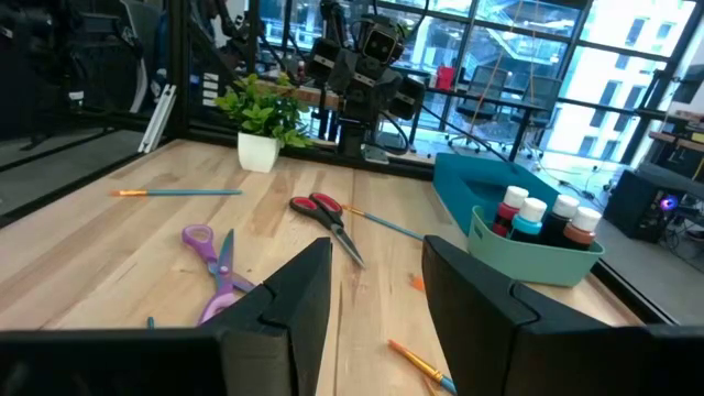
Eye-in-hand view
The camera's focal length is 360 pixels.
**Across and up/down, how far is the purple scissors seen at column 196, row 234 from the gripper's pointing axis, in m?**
0.196 m to the left; 0.137 m down

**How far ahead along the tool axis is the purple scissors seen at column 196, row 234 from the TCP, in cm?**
28.9 cm

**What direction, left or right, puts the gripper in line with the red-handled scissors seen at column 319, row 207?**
left

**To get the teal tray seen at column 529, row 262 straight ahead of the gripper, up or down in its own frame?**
down

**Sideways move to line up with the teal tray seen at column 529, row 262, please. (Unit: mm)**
207 mm to the right

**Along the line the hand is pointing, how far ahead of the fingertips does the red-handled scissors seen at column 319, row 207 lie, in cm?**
40.1 cm

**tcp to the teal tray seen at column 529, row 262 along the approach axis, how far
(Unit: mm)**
284 mm

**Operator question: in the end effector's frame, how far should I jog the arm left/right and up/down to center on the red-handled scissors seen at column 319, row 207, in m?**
0.058 m to the left; 0.147 m down

